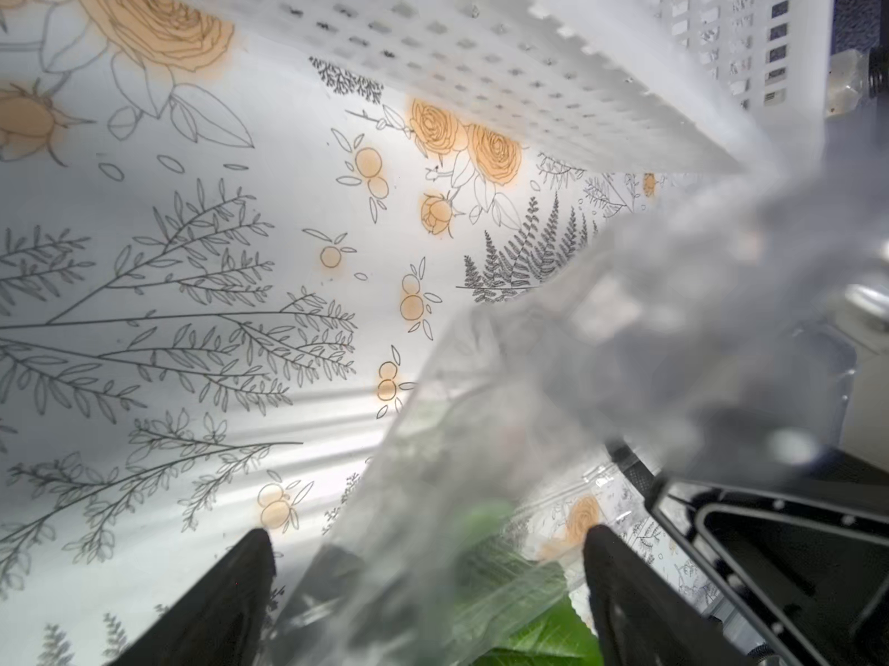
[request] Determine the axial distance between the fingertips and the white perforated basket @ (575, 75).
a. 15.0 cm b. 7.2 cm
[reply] b. 7.2 cm
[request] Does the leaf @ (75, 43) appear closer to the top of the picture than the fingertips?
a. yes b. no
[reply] a. yes
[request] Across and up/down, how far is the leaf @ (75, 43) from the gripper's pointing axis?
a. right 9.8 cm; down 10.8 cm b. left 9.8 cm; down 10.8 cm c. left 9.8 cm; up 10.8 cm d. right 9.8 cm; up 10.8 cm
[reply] c. left 9.8 cm; up 10.8 cm
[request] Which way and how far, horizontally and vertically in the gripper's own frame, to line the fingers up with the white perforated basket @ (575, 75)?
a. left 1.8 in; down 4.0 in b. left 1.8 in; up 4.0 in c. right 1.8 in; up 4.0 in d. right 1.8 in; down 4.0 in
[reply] c. right 1.8 in; up 4.0 in
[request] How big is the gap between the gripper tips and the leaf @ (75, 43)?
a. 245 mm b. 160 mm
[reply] b. 160 mm
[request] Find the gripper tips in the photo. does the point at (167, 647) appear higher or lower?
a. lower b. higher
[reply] a. lower
